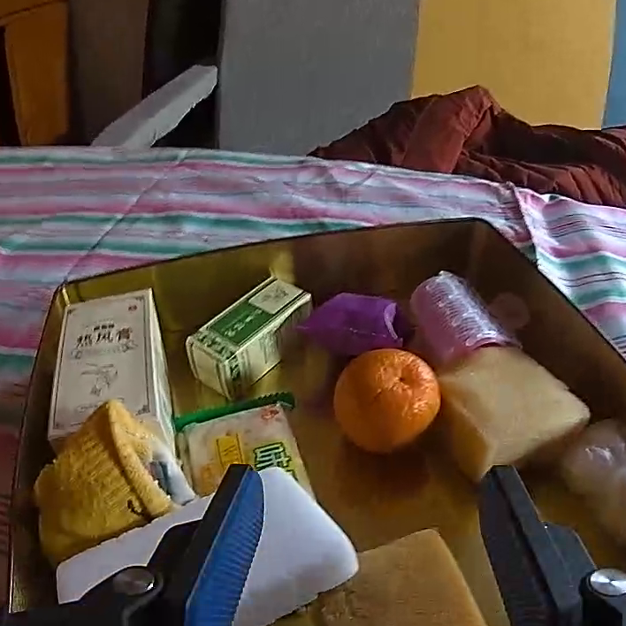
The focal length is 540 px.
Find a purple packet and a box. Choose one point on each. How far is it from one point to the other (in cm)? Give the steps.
Purple packet: pixel (349, 323), depth ≈ 28.7 cm
Box: pixel (237, 347), depth ≈ 27.6 cm
Offset across the image ≈ 5.9 cm
Depth offset = 28.7 − 27.6 = 1.1 cm
Straight-line distance = √(offset across the image² + depth offset²) = √(5.9² + 1.1²) = 6.0 cm
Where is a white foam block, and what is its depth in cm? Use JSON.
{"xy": [305, 554], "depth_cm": 15.7}
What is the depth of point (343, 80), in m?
0.95
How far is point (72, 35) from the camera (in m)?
1.13
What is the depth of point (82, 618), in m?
0.06
